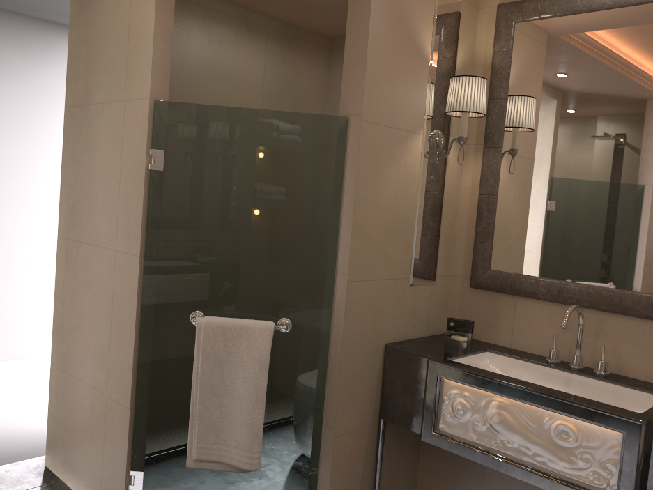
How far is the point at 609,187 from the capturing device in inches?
98.3

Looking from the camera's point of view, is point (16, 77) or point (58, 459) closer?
point (58, 459)

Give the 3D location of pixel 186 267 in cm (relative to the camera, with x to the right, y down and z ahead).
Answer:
(-128, 20, 565)

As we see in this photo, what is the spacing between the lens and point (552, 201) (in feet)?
8.72

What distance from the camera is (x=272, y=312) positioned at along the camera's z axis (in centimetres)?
561

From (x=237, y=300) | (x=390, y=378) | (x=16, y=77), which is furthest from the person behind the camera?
(x=237, y=300)

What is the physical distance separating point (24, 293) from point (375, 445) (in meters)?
3.40

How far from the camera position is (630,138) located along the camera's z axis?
2.44 m

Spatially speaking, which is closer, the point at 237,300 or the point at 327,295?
the point at 327,295

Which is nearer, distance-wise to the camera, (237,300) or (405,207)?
(405,207)

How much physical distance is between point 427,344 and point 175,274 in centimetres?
343

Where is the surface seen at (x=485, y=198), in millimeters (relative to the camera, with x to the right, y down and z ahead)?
(736, -213, 2860)

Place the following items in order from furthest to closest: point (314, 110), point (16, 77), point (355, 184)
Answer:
1. point (16, 77)
2. point (314, 110)
3. point (355, 184)

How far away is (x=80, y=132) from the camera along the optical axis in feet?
9.44

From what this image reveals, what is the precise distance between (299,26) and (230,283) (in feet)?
8.59

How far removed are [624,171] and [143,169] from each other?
1.92m

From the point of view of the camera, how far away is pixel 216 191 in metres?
5.79

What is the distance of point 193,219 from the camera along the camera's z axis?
573 cm

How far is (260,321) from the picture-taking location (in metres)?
2.45

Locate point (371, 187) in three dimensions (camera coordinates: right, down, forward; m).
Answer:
(0.18, -0.24, 2.51)

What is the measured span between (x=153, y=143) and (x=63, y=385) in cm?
295

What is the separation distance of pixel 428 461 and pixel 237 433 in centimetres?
102

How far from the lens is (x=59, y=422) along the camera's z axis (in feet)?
9.89
